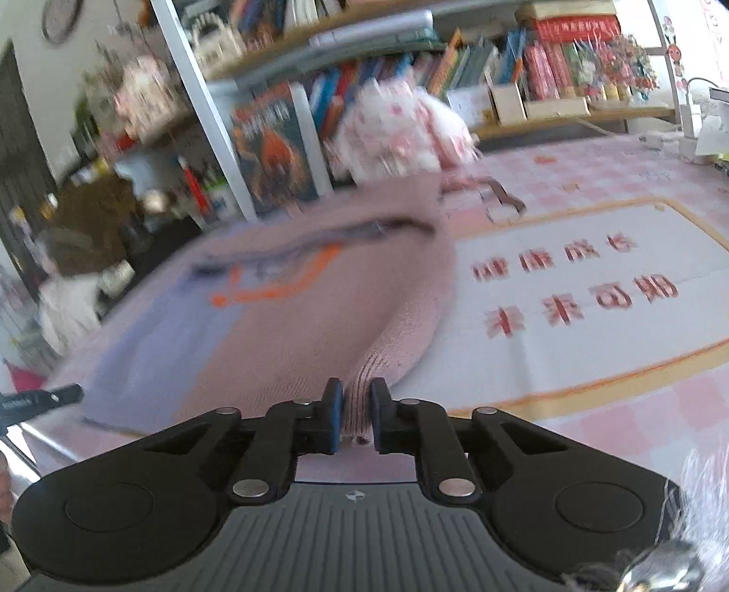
Input: Compare the depth of the spot at (426, 300) and the spot at (323, 26); which is closer to the camera?
Output: spot at (426, 300)
Input: Give me the range from the camera to the spot at (476, 358). (in cm) Leave out the unit.
Output: 18.1
Input: Can you tell if the spot at (203, 179) is closer to the camera than the spot at (615, 419)? (yes/no)
Output: no
Input: Figure out whether the spot at (518, 427) or the spot at (267, 56) is nearer the camera.
Output: spot at (518, 427)
Input: If I drew a straight line from the spot at (615, 419) to the spot at (426, 300), how long would it be, in cm? Leave out the unit.
Output: 13.0
